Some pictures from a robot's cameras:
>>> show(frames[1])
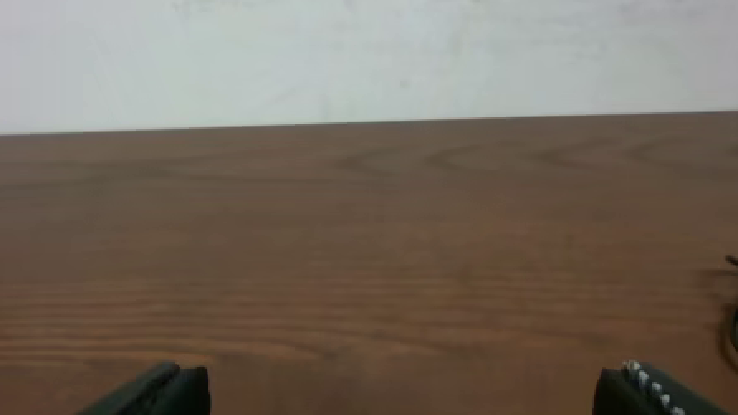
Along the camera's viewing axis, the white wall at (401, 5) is 21.7 inches out.
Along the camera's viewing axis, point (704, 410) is 2.8 inches out.
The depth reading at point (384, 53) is 22.7 inches.
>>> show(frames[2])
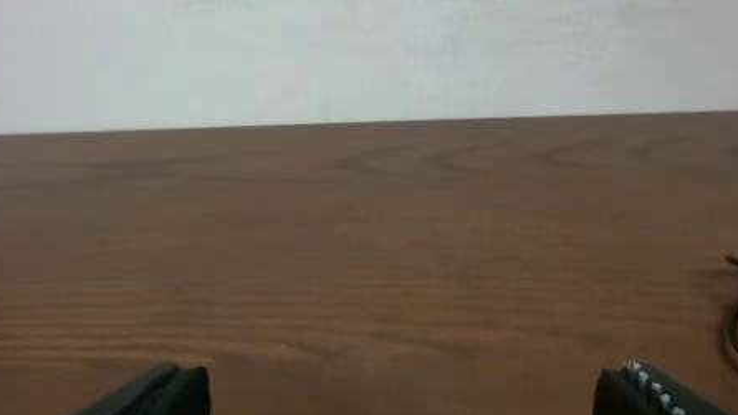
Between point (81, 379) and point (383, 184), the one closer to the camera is point (81, 379).
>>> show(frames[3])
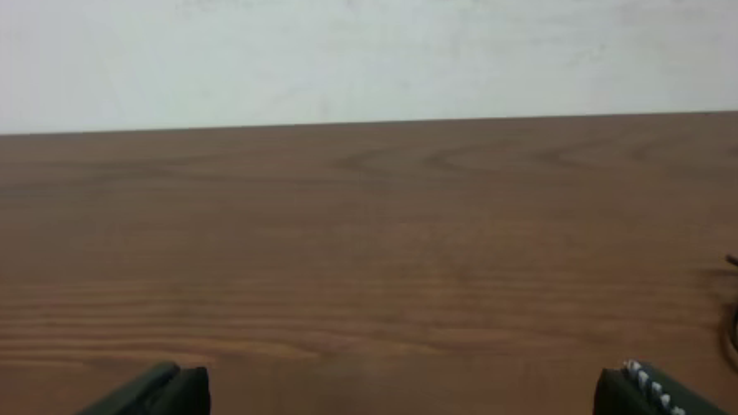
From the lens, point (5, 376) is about 12.8 inches away.
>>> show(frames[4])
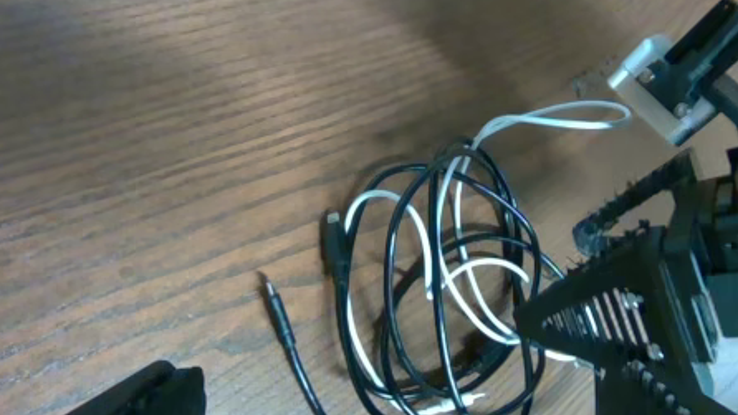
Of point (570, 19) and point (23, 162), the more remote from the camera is point (570, 19).
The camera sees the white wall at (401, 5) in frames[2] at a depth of 21.7 inches.
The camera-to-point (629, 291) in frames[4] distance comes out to 7.5 inches.
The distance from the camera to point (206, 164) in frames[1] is 21.5 inches.
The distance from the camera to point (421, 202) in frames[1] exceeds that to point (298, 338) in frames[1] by 4.9 inches.
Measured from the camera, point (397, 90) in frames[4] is 12.6 inches away.
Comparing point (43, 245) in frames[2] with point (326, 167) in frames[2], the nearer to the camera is point (43, 245) in frames[2].
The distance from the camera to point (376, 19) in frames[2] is 22.0 inches.
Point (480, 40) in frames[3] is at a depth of 22.3 inches.
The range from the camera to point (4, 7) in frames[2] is 22.1 inches.
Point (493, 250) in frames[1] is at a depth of 15.8 inches.
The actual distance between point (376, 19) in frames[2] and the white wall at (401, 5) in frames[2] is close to 1.1 inches.
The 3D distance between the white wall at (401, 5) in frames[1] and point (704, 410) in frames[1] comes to 21.1 inches.
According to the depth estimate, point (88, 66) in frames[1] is 23.2 inches from the camera.
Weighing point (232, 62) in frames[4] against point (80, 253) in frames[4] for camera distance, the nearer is point (80, 253) in frames[4].
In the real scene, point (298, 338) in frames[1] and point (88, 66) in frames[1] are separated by 16.8 inches, point to point.
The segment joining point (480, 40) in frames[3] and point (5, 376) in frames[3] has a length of 19.5 inches.
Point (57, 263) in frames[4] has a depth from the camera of 8.7 inches.
